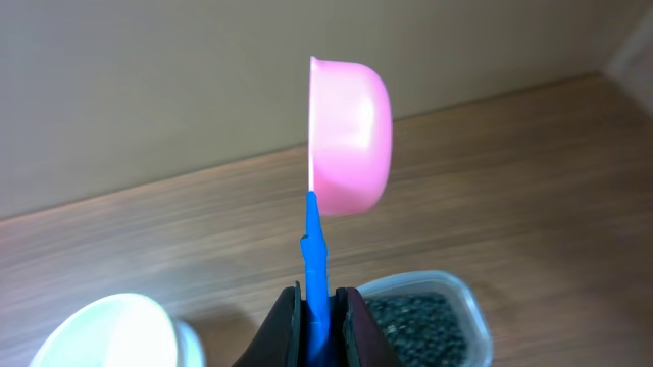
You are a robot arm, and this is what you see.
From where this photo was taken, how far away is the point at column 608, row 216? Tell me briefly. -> Looks like 45.2 centimeters.
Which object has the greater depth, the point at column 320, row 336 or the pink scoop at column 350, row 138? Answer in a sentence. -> It's the pink scoop at column 350, row 138.
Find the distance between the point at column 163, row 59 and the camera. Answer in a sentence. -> It's roughly 43.0 centimeters from the lens.
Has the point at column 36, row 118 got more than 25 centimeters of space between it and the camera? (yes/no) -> yes
